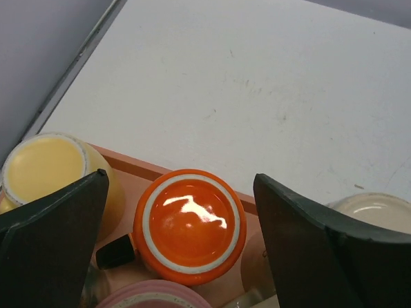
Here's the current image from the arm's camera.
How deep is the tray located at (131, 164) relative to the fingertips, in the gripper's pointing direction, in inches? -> Roughly 3.3 in ahead of the tips.
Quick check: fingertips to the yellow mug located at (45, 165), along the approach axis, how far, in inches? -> 0.8 in ahead.
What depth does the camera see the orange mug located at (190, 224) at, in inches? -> About 7.6 in.
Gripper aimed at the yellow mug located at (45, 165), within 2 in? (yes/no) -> no
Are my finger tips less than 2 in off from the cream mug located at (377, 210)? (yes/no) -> no
